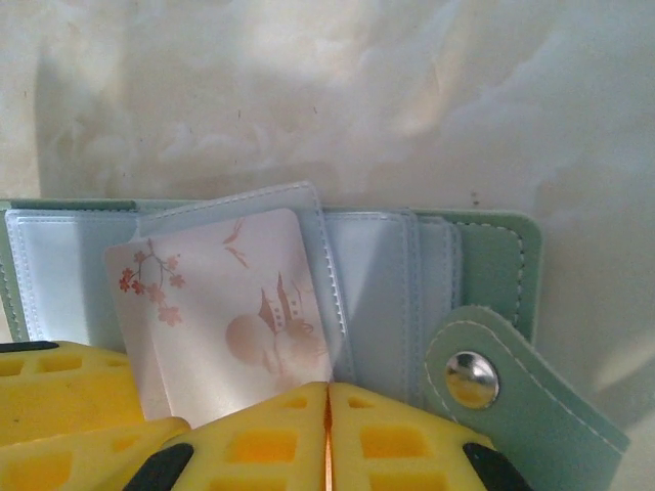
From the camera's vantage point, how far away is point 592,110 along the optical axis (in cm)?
6.8

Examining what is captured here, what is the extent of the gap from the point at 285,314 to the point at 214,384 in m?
0.028

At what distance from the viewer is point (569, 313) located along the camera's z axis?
0.245ft

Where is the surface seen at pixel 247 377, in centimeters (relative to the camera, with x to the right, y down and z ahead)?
(-2.0, 3.1, 9.8)

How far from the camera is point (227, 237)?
0.093 metres

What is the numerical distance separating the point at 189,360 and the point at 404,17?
0.091 meters

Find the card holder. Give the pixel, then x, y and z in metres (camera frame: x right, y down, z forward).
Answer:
(378, 256), at (0.011, 0.001, 0.085)

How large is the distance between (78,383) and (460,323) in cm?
9.3

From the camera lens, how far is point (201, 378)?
0.101 metres

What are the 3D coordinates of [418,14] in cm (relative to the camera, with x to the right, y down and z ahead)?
(1.7, -4.5, 7.7)

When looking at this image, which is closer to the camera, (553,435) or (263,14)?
(553,435)

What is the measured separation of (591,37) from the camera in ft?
0.219

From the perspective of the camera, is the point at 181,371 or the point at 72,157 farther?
the point at 72,157

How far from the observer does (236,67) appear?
9.5cm

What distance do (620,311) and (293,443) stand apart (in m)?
0.063

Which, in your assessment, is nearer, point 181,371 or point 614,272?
point 614,272

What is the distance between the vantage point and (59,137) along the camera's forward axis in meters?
0.125

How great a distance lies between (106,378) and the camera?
10.4 cm
